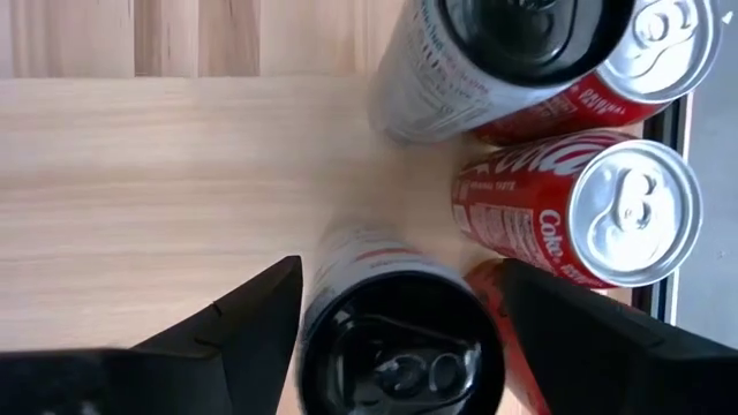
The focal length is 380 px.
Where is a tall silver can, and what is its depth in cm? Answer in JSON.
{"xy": [397, 334], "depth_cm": 8.8}
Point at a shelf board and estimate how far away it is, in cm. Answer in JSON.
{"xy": [162, 183], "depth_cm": 23.3}
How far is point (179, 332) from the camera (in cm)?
6.3
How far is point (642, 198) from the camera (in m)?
0.14
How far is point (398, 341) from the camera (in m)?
0.09
